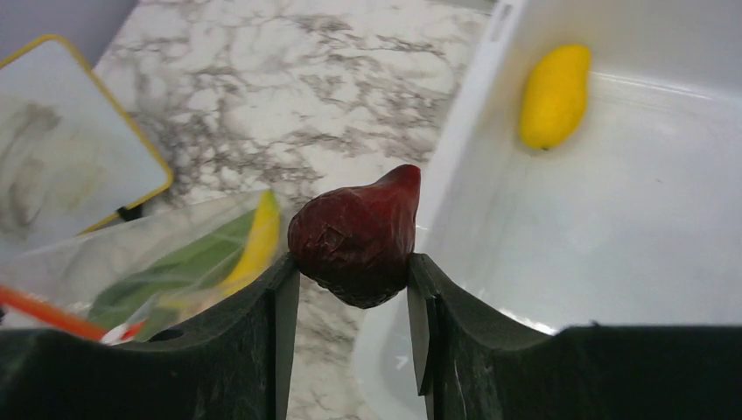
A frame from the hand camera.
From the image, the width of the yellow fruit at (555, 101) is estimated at 6.0 cm.
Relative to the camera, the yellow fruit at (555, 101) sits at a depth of 37.6 cm.
